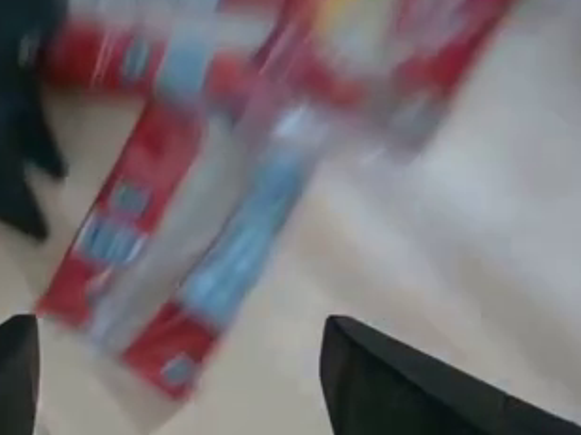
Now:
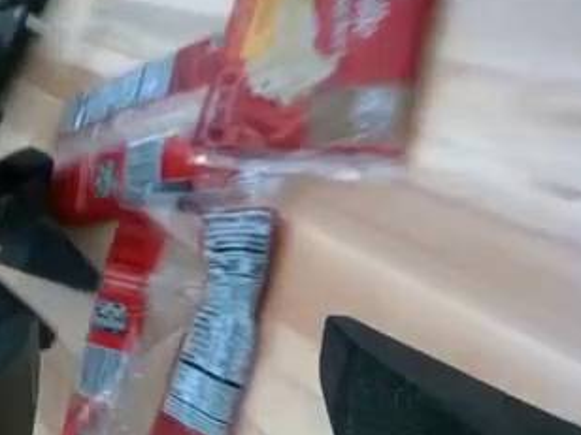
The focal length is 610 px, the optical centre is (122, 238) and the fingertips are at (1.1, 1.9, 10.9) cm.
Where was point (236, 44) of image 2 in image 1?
out of view
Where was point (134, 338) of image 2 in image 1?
[154, 223]
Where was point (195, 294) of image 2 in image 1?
[226, 206]
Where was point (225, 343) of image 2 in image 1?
[242, 254]
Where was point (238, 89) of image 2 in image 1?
[308, 43]
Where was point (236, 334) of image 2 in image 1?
[257, 251]
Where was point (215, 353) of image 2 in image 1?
[232, 260]
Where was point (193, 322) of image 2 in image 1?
[219, 230]
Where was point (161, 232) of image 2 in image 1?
[200, 139]
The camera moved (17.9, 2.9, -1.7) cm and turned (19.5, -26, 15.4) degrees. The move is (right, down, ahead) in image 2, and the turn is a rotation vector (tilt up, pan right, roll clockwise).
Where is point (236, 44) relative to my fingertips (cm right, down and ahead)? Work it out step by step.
Match in image 1: out of view, so can't triangulate
Depth ~ 33.8 cm
Right of the camera = (x - centre x) * depth / focal length = (236 - 122) * 33.8 / 610 = 6.3 cm
Down from the camera = (y - centre y) * depth / focal length = (44 - 238) * 33.8 / 610 = -10.7 cm
Offset = (right, down, depth) - fingertips = (6.3, -10.7, 33.8) - (1.1, 1.9, 10.9) = (5.2, -12.6, 22.9) cm
Would the fingertips close on that exact spot? no
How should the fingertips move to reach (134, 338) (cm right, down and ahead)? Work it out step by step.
Match in image 1: (154, 223)
Lens distortion: small
With the camera's turn undone = (154, 223) rotated by (-19.5, 26, -15.4) degrees = (495, 399)
Disparity in x = 495 - 134 = 361 px
Pixels from centre = 495 - 122 = 373 px
Depth = (focal length * move right - pixels from centre * move ahead) / disparity = (610 * 17.9 - 373 * (-1.7)) / 361 = (10919 - (-634.1)) / 361 = 11553.1 / 361 = 32.0 cm
Right of the camera = (x - centre x) * depth / focal length = (134 - 122) * 32.0 / 610 = 0.6 cm
Down from the camera = (y - centre y) * depth / focal length = (338 - 238) * 32.0 / 610 = 5.2 cm
Offset = (right, down, depth) - fingertips = (0.6, 5.2, 32.0) - (1.1, 1.9, 10.9) = (-0.5, 3.3, 21.1) cm
Would the fingertips close on that exact spot? no
